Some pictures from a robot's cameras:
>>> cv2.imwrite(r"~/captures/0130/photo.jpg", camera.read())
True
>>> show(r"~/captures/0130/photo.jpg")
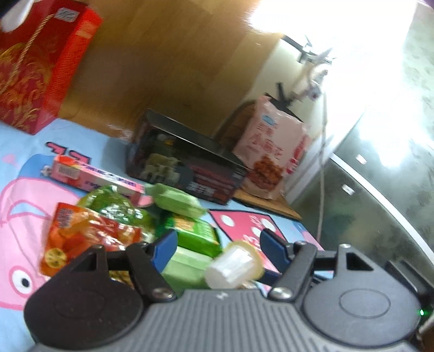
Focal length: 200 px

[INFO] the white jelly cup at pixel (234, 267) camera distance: 159 millimeters
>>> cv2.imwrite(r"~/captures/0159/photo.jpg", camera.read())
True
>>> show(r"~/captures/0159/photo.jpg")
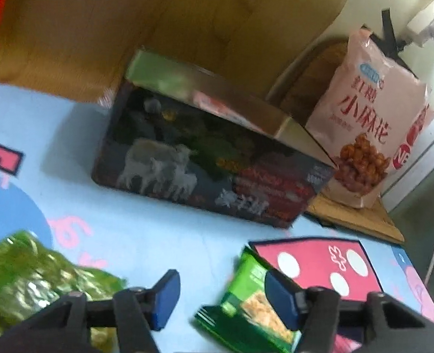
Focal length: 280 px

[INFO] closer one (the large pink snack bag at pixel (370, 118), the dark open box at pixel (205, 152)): the dark open box
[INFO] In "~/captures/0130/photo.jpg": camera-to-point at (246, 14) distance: 306 millimeters
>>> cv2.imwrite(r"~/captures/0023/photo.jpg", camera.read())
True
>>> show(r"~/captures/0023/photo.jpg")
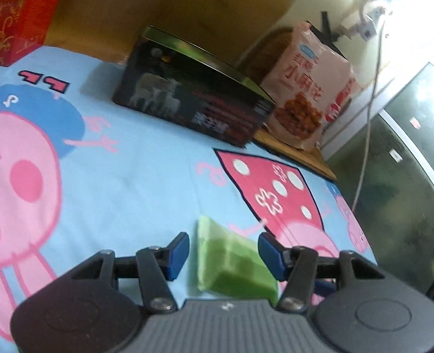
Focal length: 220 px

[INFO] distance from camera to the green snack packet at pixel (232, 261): 139 millimeters
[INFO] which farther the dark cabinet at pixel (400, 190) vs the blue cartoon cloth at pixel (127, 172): the dark cabinet
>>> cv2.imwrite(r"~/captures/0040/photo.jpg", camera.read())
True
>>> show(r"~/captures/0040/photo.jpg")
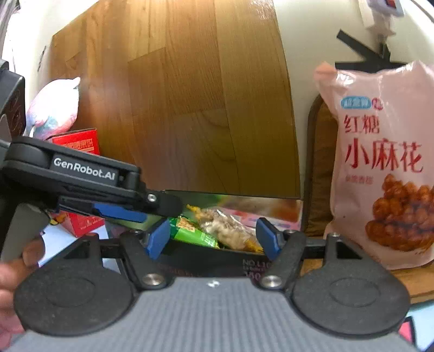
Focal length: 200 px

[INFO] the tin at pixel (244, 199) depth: 247 millimeters
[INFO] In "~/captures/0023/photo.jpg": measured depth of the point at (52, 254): 95 millimeters
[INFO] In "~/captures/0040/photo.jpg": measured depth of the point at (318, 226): 247 millimeters
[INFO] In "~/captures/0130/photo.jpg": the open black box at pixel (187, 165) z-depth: 298 millimeters
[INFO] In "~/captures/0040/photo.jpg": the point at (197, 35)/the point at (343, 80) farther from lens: the point at (197, 35)
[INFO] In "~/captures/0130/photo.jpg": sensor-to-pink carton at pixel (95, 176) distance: 185 millimeters
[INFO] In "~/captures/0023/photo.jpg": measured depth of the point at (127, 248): 129 millimeters
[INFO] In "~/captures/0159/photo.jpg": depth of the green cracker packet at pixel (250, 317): 146 millimeters
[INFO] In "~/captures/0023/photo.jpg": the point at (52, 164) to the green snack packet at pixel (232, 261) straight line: 149 millimeters
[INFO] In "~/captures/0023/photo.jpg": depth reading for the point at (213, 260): 138 millimeters
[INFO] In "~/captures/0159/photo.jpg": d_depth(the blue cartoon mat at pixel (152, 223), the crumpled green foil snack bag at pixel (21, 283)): 91 millimeters
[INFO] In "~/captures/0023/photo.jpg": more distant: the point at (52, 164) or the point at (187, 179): the point at (187, 179)
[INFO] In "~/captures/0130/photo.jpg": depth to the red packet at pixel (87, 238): 129 millimeters
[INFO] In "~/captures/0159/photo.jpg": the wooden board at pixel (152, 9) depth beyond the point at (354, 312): 174 millimeters
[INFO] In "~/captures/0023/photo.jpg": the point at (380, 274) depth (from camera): 62 millimeters
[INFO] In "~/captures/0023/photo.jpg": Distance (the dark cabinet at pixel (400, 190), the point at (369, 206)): 107 millimeters
